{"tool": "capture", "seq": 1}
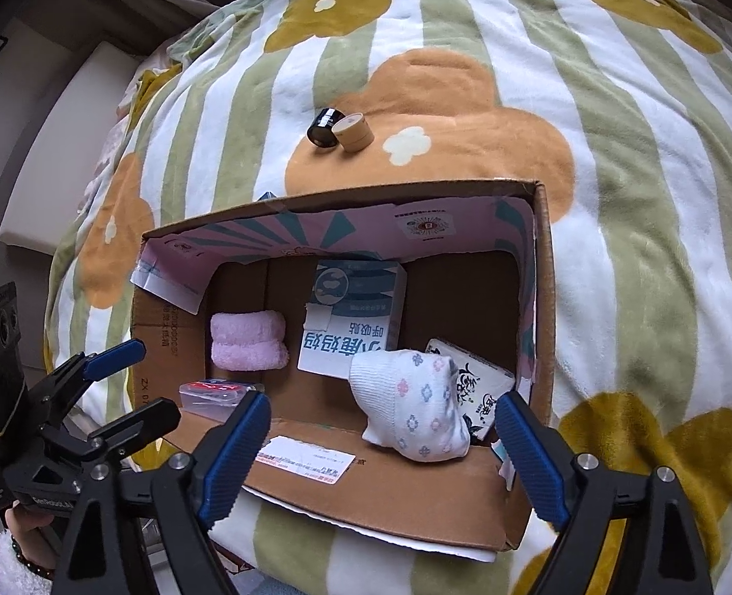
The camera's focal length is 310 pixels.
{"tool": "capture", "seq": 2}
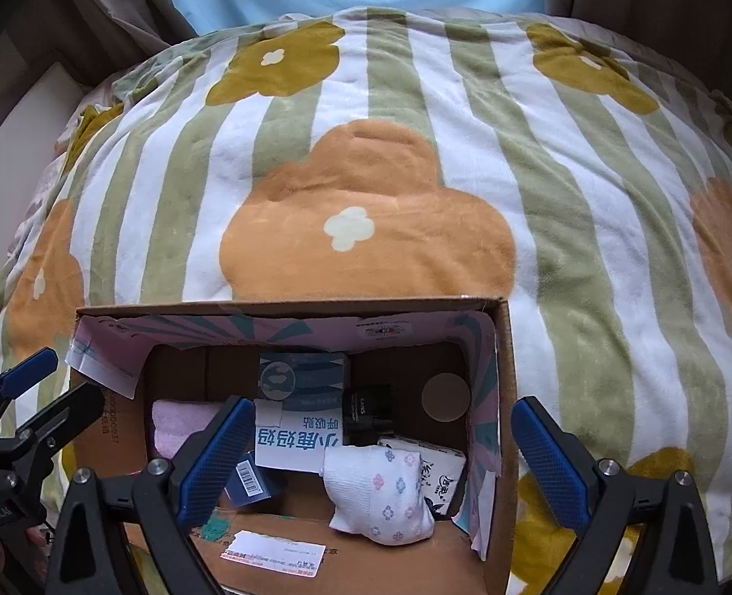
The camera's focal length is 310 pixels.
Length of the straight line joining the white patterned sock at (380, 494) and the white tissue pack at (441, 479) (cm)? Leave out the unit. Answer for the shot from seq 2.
5.4
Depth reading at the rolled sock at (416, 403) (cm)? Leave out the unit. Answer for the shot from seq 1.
16.4
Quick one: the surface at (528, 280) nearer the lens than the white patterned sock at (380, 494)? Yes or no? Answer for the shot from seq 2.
No
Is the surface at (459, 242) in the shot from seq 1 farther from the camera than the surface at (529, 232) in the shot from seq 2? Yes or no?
No
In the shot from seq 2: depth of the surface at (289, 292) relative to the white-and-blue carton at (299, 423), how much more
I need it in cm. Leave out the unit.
5.7
